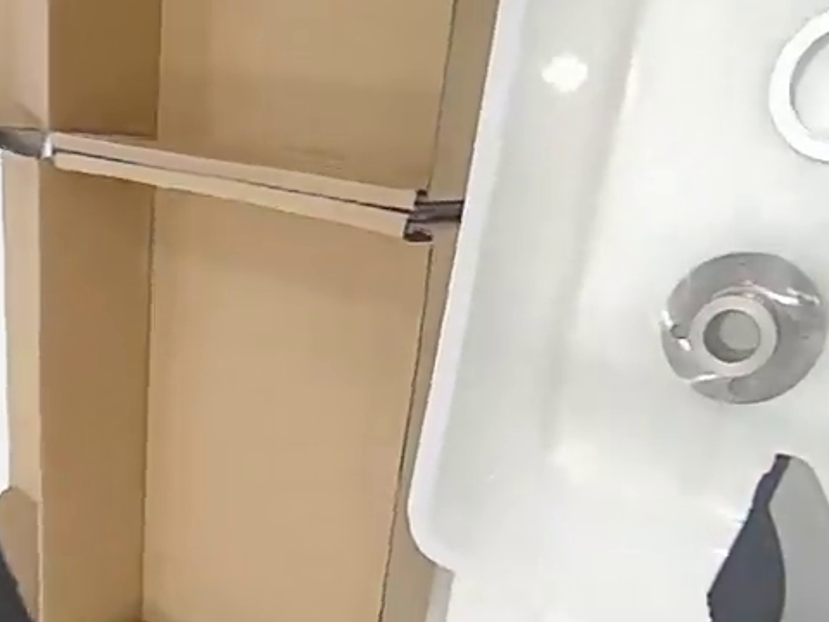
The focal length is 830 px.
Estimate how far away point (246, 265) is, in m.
0.430
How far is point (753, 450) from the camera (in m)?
0.315
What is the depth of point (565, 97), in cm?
32.2
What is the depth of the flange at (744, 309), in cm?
29.9
